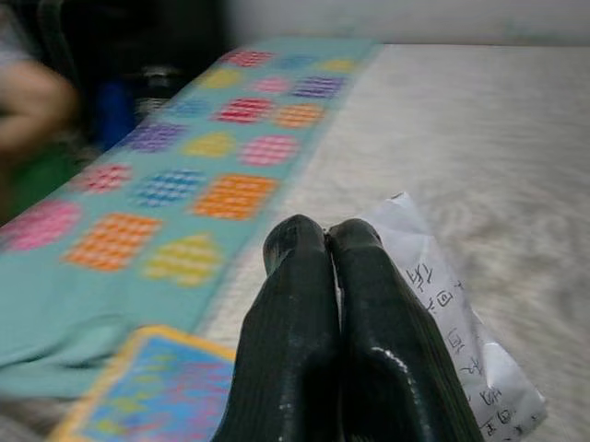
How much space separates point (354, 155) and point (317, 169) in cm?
8.9

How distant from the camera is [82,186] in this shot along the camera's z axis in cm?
81.6

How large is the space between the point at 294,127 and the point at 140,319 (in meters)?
0.564

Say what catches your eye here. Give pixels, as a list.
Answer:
- white paper slip [438, 312]

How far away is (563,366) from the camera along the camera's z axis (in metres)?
0.418

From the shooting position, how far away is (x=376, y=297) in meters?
0.064

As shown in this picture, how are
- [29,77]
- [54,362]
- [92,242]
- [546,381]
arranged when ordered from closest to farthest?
[546,381]
[54,362]
[92,242]
[29,77]

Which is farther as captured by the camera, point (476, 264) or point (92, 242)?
point (92, 242)

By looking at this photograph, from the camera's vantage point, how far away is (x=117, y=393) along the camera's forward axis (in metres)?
0.444

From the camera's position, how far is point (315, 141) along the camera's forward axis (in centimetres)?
84.5

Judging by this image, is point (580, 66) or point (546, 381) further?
point (580, 66)

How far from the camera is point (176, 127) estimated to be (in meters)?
0.968

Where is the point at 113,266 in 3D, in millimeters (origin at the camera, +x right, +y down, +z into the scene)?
(-298, 77, 623)

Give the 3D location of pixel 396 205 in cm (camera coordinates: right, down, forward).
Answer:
(3.5, -0.5, 12.7)

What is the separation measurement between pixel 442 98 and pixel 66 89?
964 millimetres

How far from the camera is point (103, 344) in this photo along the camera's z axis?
0.494 metres

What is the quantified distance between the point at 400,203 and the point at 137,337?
473 mm

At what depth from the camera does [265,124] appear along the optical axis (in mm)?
923
